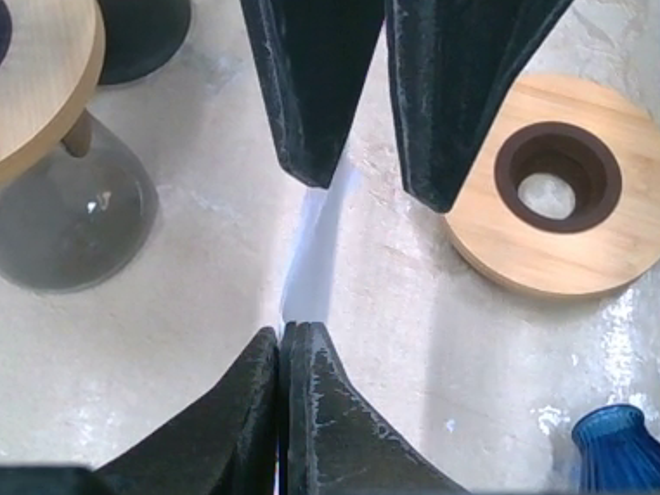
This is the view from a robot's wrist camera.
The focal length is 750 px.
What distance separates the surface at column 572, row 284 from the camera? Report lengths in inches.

~13.4 in.

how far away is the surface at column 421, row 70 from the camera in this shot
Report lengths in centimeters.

~12.0 cm.

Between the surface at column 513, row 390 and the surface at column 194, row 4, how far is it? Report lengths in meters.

~0.283 m.

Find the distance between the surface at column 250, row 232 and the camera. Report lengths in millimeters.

~381 mm.

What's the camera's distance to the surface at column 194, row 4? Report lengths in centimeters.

~43.8 cm.

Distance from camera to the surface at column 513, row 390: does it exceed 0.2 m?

Yes.

